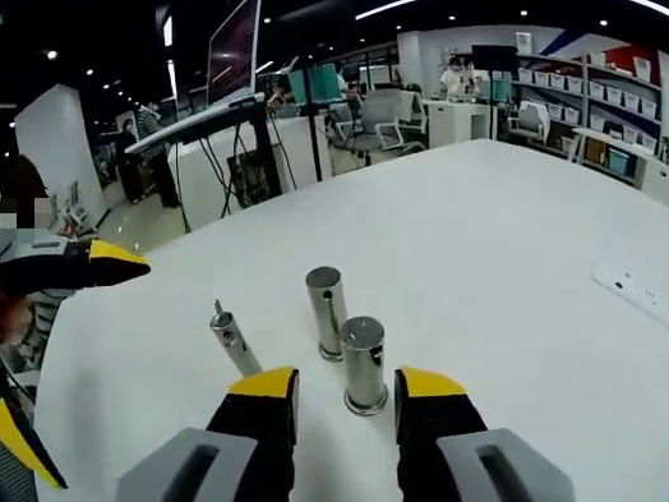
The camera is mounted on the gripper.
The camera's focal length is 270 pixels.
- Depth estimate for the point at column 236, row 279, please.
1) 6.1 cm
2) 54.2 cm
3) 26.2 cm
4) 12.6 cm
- 3
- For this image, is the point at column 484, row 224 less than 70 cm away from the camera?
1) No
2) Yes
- 2
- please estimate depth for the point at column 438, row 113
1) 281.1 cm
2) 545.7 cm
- 1
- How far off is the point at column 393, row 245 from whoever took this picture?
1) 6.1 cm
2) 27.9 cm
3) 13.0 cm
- 2
